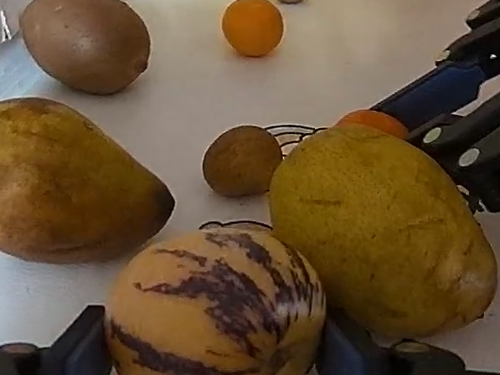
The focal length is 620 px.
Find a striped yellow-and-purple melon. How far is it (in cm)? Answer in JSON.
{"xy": [217, 328], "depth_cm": 12.1}
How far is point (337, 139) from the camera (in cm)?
16.8
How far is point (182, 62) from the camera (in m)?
0.340
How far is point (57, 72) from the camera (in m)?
0.287
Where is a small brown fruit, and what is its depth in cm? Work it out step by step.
Pixel: (242, 161)
Edge pixels: (225, 198), (256, 126)
Size in the image = √((256 − 225)² + (198 − 126)²) = 78 px
Physical size ≈ 2.9 cm
Distance from the camera = focal length × physical size ÷ size in the image = 620 × 2.9 ÷ 78 = 23.1 cm
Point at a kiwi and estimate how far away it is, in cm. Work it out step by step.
Pixel: (87, 39)
Edge pixels: (49, 75), (123, 1)
Size in the image = √((123 − 49)² + (75 − 1)²) = 105 px
Physical size ≈ 5.1 cm
Distance from the camera = focal length × physical size ÷ size in the image = 620 × 5.1 ÷ 105 = 30.1 cm
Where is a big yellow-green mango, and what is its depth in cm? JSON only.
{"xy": [376, 236], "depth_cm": 15.1}
